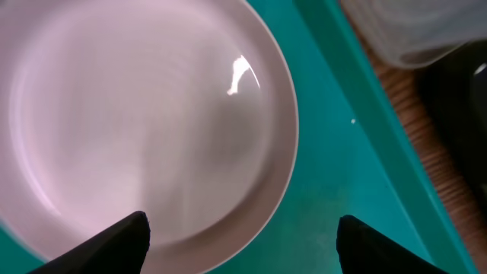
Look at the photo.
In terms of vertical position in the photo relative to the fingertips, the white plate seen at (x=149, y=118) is further up.
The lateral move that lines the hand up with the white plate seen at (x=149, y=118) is 5.7 centimetres left.
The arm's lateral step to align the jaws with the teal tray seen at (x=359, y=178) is 7.6 centimetres right.
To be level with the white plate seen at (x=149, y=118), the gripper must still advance 6.9 centimetres.
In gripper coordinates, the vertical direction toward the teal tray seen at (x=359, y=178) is down.
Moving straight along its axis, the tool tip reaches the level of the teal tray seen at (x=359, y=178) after 6.2 centimetres.
